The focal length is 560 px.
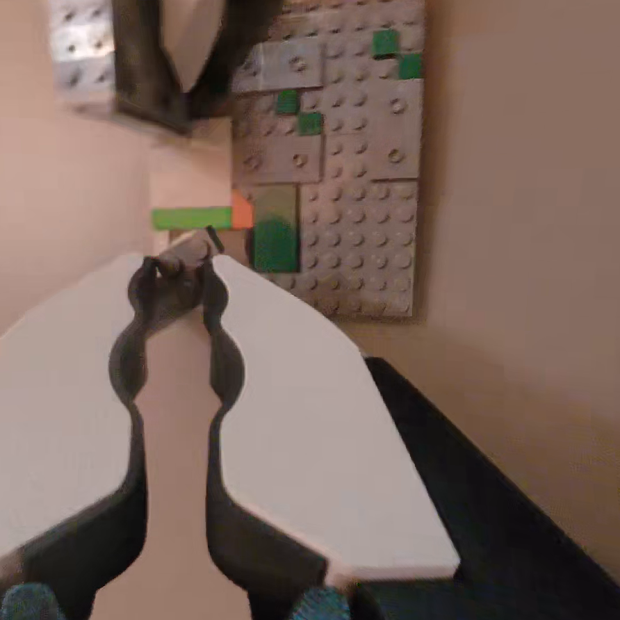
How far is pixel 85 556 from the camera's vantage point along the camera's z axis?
2.51 inches

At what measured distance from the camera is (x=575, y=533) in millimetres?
238

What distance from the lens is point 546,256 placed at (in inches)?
9.09

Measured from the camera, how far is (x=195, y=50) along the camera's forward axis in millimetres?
173

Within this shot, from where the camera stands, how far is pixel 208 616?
23.3cm

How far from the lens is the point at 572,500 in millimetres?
237

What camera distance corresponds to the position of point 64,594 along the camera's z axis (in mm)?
64

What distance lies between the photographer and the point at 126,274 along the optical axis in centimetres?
10.9
